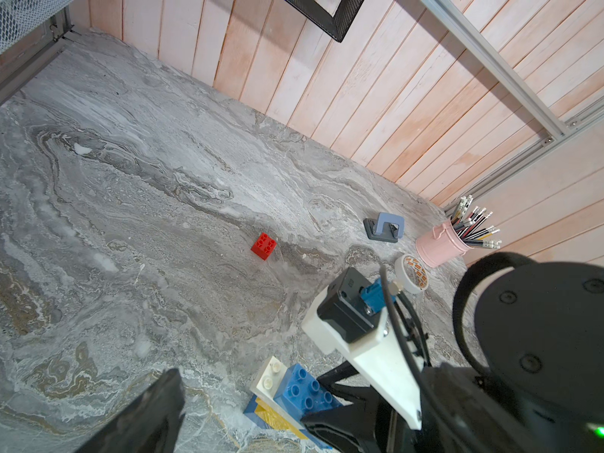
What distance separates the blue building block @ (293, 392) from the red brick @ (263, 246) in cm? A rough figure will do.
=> 25 centimetres
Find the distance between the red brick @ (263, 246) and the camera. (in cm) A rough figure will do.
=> 44 centimetres
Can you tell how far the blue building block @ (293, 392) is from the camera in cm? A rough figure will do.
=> 22 centimetres
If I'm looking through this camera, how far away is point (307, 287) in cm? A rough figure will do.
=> 46 centimetres
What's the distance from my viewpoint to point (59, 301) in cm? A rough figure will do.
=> 29 centimetres
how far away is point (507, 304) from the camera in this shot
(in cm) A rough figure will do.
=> 11 centimetres
